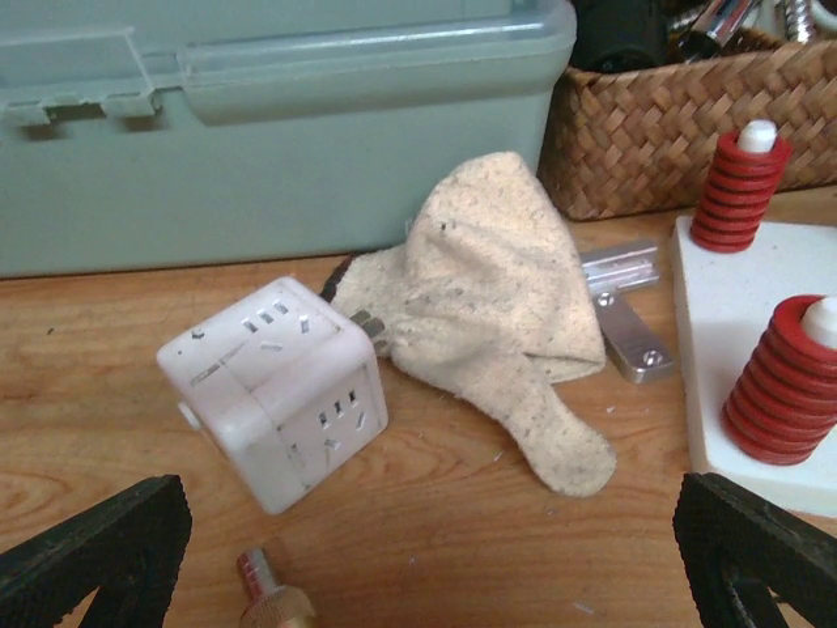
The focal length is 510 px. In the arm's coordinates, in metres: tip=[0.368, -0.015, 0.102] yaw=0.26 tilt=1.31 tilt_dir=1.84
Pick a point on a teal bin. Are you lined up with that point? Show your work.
Teal bin: at (199, 131)
Spot straight below the gripper: below the image
Error right in the image ≈ -0.104 m
Error up in the image ≈ 0.179 m
Image right, in the arm's axes = (cos(yaw), sin(yaw)) = (cos(0.26), sin(0.26)) = (0.966, 0.257)
Image up, in the arm's axes = (-sin(yaw), cos(yaw)) = (-0.257, 0.966)
Move = error right × image right + error up × image up = -0.104 × (0.966, 0.257) + 0.179 × (-0.257, 0.966) = (-0.146, 0.146) m
Goal = tip + move = (0.368, -0.015) + (-0.146, 0.146) = (0.222, 0.131) m
Length of the move = √((-0.146)² + 0.146²) = 0.206 m
Lined up (within 0.02 m)? 0.206 ≥ 0.02, so no
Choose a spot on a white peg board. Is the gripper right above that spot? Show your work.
White peg board: at (727, 295)
Spot straight below the gripper: below the image
Error right in the image ≈ 0.131 m
Error up in the image ≈ 0.133 m
Image right, in the arm's axes = (cos(yaw), sin(yaw)) = (cos(0.26), sin(0.26)) = (0.966, 0.257)
Image up, in the arm's axes = (-sin(yaw), cos(yaw)) = (-0.257, 0.966)
Move = error right × image right + error up × image up = 0.131 × (0.966, 0.257) + 0.133 × (-0.257, 0.966) = (0.092, 0.162) m
Goal = tip + move = (0.368, -0.015) + (0.092, 0.162) = (0.460, 0.147) m
Length of the move = √(0.092² + 0.162²) = 0.186 m
Lined up (within 0.02 m)? 0.186 ≥ 0.02, so no
